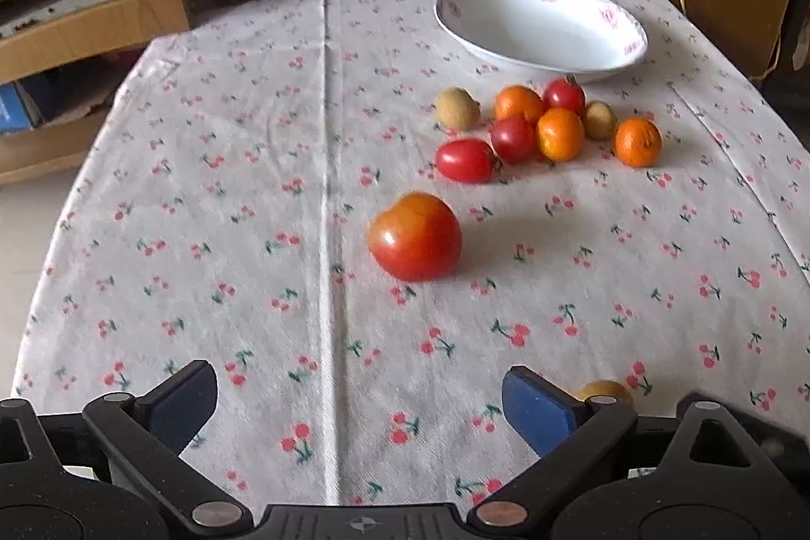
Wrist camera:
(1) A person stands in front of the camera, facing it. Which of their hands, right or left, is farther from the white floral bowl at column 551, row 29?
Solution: right
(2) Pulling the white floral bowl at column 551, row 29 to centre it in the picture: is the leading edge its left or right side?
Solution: left
